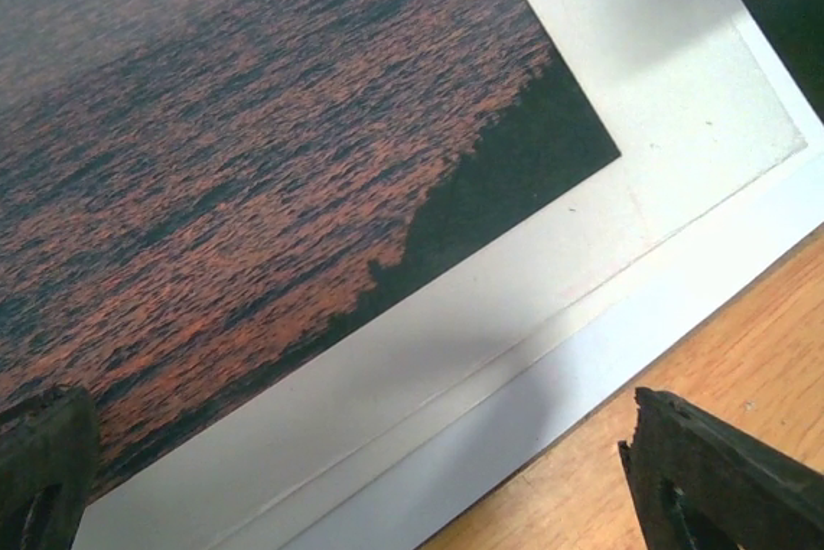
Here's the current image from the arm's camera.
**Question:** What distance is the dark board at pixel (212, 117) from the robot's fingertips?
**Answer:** about 3.3 in

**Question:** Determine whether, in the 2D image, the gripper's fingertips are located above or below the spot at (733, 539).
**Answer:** above

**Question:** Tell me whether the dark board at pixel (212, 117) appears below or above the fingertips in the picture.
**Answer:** above

